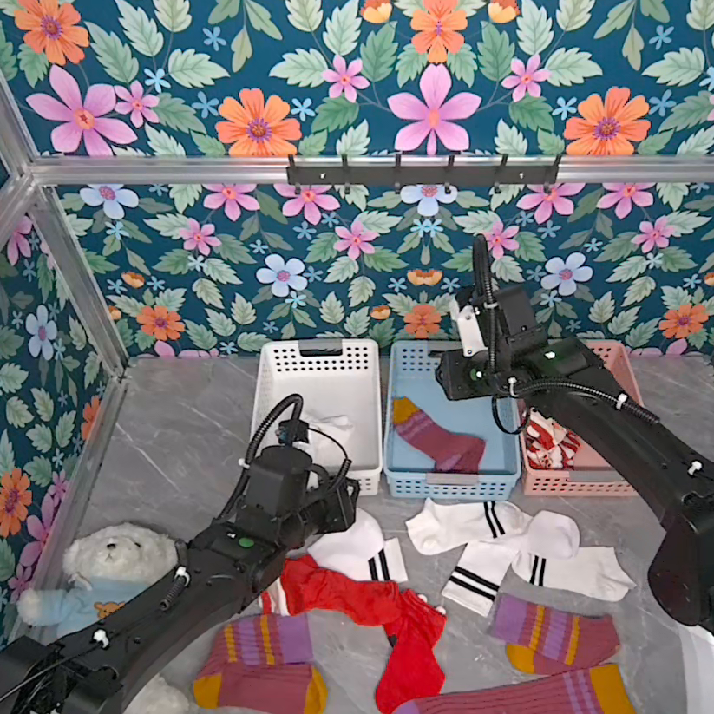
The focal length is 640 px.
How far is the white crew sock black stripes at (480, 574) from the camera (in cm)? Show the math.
Opposite edges: (463, 607), (496, 541)
True span ≈ 11.1 cm
Apparent span = √((496 − 463)² + (607 − 541)²) = 74 px
Depth = focal length × true span / apparent span = 640 × 11.1 / 74 = 96.0 cm
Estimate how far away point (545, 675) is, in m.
0.857
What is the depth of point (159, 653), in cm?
50.9
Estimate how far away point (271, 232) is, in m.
1.055
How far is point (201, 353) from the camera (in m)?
1.249
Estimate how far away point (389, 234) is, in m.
1.057
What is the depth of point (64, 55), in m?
0.838
